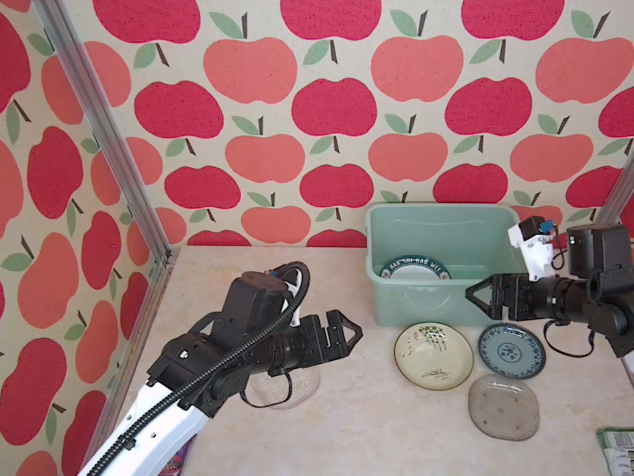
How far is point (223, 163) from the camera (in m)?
1.068
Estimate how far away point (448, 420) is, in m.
0.921
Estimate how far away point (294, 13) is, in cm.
83.9
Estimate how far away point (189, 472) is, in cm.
86.1
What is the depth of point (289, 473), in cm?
86.0
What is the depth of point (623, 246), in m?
0.519
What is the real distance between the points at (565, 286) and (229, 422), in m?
0.690
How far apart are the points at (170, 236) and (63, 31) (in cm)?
53.6
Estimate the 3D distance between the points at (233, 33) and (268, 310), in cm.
63.7
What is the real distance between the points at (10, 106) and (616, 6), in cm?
106.9
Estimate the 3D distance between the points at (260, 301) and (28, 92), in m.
0.627
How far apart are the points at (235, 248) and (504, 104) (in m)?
0.766
